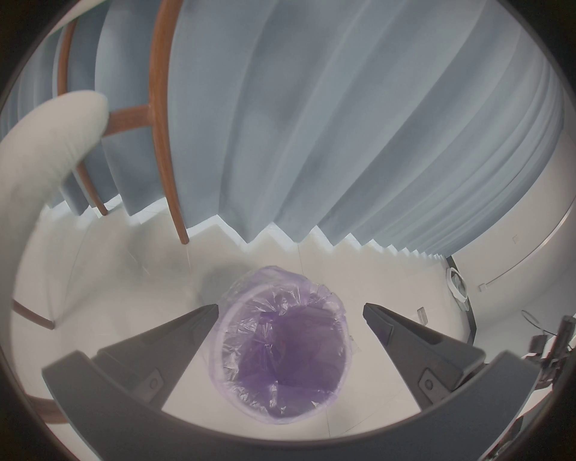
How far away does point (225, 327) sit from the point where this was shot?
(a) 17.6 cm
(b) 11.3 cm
a
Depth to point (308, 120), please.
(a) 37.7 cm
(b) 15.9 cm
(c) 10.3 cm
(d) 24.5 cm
d
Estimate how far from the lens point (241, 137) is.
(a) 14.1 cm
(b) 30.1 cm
b
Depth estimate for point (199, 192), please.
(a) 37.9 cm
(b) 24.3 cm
a
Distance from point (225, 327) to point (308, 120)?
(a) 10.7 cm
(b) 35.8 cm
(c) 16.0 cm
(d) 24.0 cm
b
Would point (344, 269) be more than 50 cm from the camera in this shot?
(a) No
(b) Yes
b
